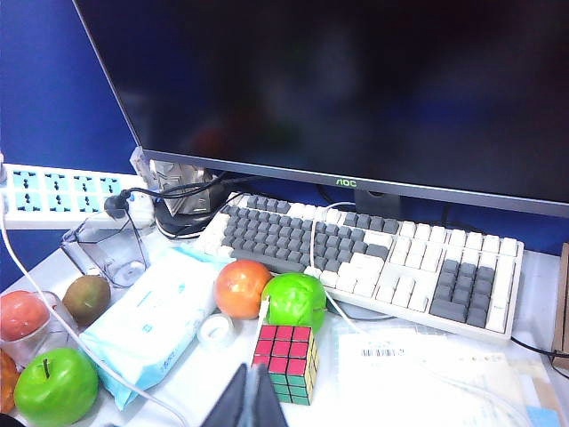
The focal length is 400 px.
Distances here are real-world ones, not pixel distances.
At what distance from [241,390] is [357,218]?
510mm

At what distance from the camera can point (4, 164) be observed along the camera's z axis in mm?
594

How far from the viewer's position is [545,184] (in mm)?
351

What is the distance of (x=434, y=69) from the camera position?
331mm

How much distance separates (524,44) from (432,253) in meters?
0.28

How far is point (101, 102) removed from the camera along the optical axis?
0.75 m

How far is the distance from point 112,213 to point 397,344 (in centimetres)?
48.5

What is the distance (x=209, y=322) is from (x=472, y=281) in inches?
12.67

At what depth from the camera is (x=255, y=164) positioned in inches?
19.66

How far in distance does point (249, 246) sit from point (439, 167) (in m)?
0.30

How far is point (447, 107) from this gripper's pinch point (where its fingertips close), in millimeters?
314

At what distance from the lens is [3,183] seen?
0.58m

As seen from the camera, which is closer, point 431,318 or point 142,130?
point 431,318

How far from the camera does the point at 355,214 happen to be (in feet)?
1.92

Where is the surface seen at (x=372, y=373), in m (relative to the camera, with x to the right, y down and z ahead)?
(0.090, 0.176, 0.444)

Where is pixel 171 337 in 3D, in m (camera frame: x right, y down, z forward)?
(-0.141, 0.149, 0.483)

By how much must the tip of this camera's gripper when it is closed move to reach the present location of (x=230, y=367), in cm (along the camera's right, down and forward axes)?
(-6.2, 15.0, 39.3)

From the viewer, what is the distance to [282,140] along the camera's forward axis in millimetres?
451

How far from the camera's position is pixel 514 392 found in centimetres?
40.0

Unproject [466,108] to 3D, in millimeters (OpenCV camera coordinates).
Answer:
(148, -86, 340)

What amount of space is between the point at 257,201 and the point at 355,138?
0.943ft

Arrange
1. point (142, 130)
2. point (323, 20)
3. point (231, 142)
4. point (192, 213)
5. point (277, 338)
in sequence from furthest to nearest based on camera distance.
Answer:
point (192, 213), point (142, 130), point (231, 142), point (277, 338), point (323, 20)

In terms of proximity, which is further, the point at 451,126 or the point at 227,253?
the point at 227,253

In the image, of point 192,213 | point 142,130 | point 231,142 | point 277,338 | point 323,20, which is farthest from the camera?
point 192,213

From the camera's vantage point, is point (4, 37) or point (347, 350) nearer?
point (347, 350)

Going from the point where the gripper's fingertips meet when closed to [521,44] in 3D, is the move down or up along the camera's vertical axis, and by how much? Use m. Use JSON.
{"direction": "up", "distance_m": 0.159}

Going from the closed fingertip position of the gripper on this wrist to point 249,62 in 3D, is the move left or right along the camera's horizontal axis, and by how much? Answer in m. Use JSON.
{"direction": "left", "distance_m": 0.031}
